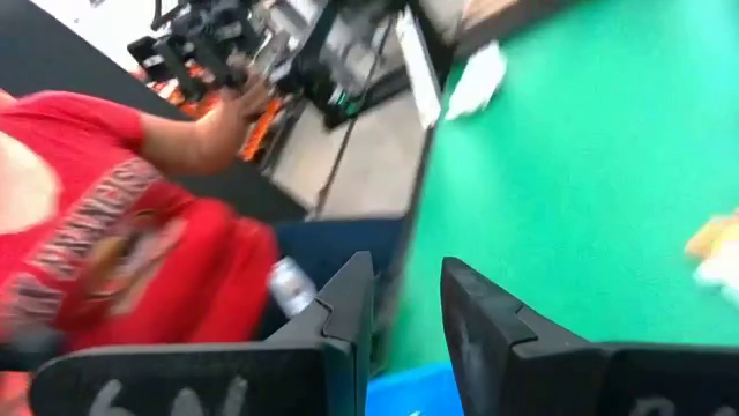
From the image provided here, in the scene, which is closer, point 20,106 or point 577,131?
point 577,131

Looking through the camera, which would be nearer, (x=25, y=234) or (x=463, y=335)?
(x=463, y=335)

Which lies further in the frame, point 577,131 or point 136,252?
point 136,252

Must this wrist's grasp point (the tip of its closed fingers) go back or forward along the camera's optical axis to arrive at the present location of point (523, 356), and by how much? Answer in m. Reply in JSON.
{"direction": "back", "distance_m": 0.052}

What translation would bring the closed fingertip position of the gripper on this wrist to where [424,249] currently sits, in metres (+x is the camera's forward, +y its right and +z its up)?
(0.276, 0.044, -0.022)

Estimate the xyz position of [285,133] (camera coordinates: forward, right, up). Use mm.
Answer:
(3354, -762, 676)

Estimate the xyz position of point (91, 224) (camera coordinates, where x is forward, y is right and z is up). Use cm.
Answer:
(54.8, -41.2, -2.3)

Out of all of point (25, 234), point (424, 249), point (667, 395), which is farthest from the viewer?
point (25, 234)

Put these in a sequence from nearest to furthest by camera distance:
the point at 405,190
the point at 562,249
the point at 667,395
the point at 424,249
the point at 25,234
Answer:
the point at 667,395
the point at 562,249
the point at 424,249
the point at 25,234
the point at 405,190

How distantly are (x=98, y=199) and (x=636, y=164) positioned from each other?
67.5 centimetres

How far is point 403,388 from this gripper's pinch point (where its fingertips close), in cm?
18.1

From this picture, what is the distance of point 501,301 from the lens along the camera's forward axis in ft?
0.249

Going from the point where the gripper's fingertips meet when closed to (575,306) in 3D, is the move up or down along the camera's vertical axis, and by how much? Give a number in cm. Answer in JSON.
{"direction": "down", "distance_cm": 4.8}

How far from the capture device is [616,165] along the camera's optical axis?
0.942ft

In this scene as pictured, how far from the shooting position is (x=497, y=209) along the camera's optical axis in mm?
346

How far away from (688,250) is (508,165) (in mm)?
166

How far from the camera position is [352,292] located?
80 mm

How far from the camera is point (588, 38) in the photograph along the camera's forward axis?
38.0 centimetres

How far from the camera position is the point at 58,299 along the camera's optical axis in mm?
507

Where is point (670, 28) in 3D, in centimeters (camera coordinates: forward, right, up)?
(31.7, 25.5, 15.4)

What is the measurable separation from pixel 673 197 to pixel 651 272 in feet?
0.184

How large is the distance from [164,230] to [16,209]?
0.608 ft

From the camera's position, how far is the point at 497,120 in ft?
1.352

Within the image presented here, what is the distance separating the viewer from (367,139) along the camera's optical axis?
223.0 centimetres

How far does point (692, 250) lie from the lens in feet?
0.736

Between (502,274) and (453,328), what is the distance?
0.784 ft

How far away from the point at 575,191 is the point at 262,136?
334.2cm
